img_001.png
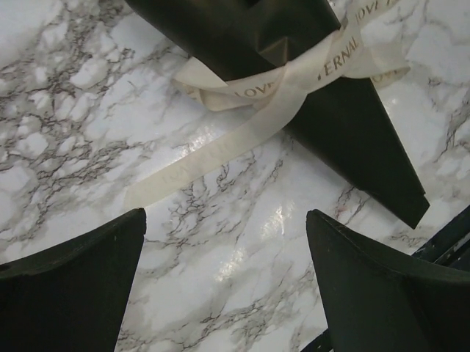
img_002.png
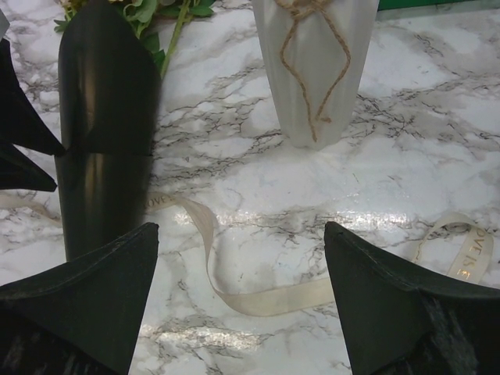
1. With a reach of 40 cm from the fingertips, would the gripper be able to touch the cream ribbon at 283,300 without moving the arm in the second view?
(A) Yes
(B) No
A
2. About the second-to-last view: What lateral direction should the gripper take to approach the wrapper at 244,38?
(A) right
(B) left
A
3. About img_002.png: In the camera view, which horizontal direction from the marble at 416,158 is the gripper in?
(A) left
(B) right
A
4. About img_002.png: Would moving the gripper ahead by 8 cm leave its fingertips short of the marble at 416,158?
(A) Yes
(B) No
A
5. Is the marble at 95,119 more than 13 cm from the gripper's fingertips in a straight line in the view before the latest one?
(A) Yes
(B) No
A
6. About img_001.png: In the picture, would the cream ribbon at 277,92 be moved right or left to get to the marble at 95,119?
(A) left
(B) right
A
